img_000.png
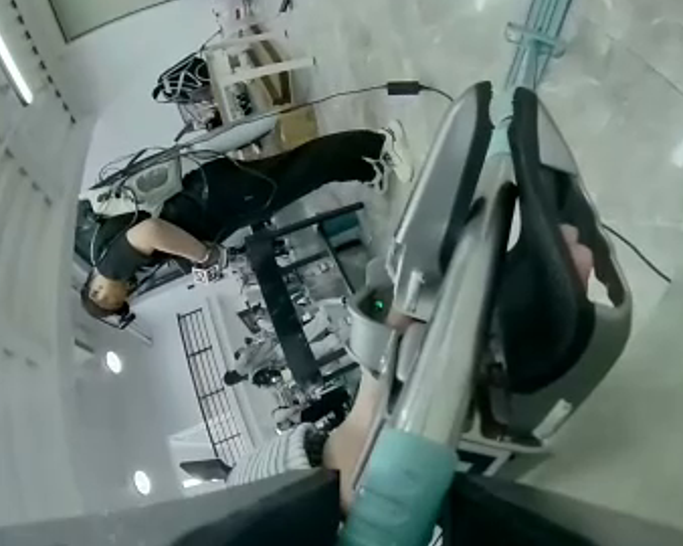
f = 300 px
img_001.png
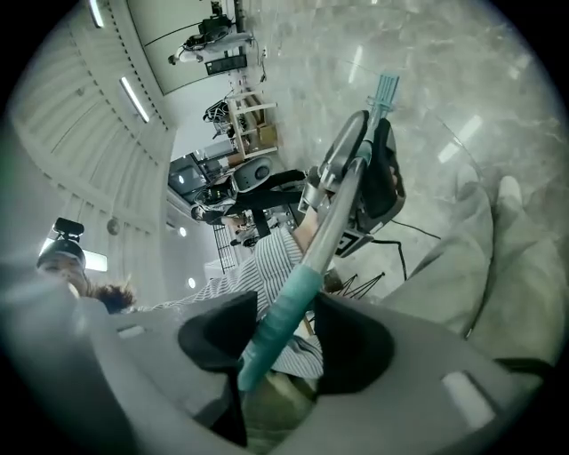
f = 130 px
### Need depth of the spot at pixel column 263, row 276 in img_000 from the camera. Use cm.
191.2 centimetres

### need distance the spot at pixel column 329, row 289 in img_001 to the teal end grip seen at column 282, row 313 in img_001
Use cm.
180.3 centimetres

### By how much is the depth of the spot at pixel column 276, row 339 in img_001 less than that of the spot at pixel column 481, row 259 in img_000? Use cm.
3.4 centimetres

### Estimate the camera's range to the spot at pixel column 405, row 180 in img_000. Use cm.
154.4 centimetres

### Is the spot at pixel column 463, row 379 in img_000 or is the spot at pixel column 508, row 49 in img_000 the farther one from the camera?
the spot at pixel column 508, row 49 in img_000

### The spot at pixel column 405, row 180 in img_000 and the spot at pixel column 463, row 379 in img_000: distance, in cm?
157.4 centimetres

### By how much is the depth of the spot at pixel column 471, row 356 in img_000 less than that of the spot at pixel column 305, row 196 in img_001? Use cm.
11.6 centimetres

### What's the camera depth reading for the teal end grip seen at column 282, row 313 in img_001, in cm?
8.0 centimetres

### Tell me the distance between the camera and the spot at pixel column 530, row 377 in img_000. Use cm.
9.4 centimetres

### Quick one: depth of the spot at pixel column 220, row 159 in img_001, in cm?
527.6 centimetres

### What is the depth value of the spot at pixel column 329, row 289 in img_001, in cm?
160.9 centimetres

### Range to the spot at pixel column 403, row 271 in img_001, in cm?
70.3 centimetres

